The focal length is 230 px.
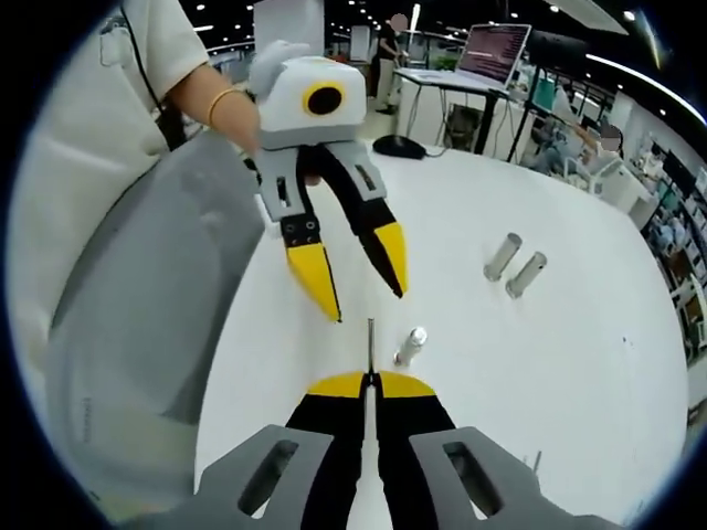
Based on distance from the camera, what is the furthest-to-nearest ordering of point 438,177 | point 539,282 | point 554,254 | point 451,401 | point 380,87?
point 380,87, point 438,177, point 554,254, point 539,282, point 451,401

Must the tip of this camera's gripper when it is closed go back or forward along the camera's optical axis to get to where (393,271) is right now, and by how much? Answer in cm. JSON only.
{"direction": "forward", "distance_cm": 2.1}

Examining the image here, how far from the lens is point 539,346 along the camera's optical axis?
202mm

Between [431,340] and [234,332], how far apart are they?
19.7cm

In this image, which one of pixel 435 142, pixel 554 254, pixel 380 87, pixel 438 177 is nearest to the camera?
pixel 554 254

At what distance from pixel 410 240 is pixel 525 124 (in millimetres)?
2045

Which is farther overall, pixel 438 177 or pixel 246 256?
pixel 438 177

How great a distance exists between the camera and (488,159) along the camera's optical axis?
1.546ft

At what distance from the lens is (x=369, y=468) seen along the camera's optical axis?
14.0cm

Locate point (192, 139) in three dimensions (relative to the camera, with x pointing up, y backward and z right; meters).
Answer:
(0.163, -0.199, -0.215)

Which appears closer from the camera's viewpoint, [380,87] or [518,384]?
[518,384]

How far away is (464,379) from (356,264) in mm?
168

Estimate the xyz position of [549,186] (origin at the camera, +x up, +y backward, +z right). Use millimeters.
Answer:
(215, -434, 473)

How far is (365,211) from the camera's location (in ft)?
0.498

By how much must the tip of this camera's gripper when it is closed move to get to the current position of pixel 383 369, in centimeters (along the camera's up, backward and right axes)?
(-2.7, -6.9, 1.3)

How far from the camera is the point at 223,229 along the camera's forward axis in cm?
26.1

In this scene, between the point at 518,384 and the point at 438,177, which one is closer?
the point at 518,384

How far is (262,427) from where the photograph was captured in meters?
0.155

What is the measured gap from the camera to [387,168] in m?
0.403

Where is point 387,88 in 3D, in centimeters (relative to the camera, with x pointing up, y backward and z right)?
(270.4, -272.7, 33.0)

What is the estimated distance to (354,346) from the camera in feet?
0.682

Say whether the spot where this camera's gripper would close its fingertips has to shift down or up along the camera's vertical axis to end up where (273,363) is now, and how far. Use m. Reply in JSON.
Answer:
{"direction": "down", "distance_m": 0.025}

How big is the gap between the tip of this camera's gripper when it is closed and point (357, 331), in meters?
0.092

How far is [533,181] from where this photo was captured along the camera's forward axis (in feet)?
1.417

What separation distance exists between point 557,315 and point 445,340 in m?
0.171

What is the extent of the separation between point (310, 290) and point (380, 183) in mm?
93

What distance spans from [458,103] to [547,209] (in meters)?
1.607
